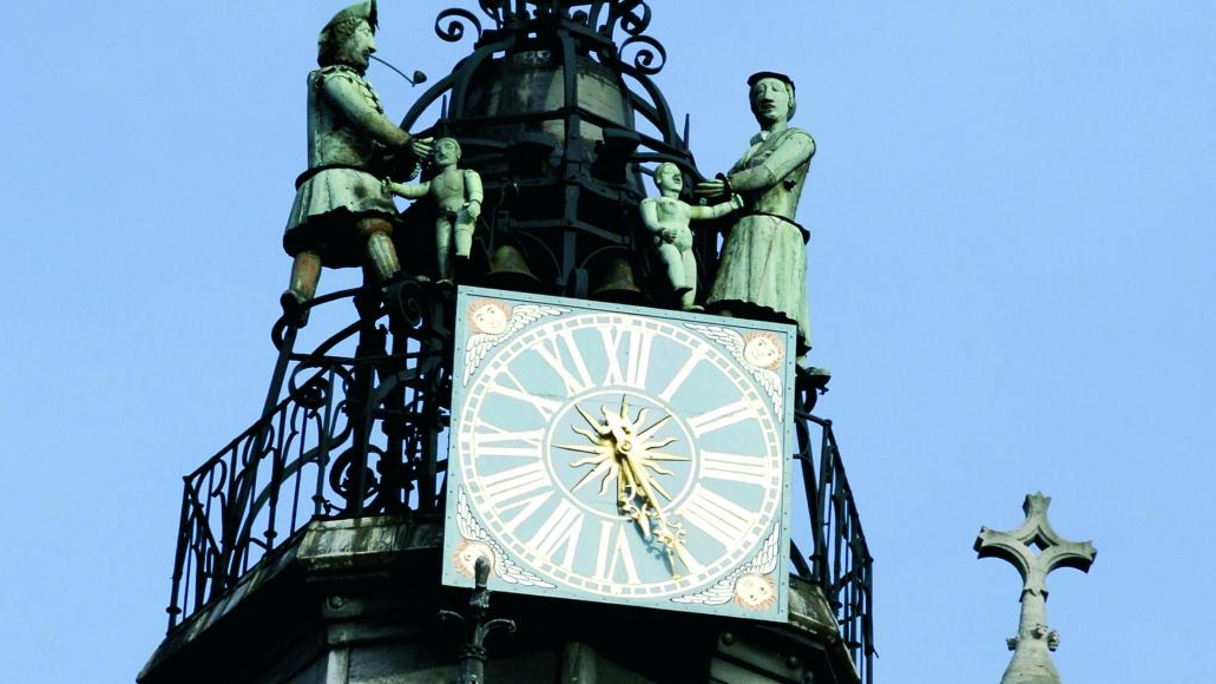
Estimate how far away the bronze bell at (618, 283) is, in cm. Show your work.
Edge pixels: (590, 294), (646, 294)
True size ≈ 35.2 cm
Size in the image = 646 - 590 = 56 px
Focal length ≈ 6520 px
Depth = focal length * true size / size in the image = 6520 * 35.2 / 56 = 4098.3 cm
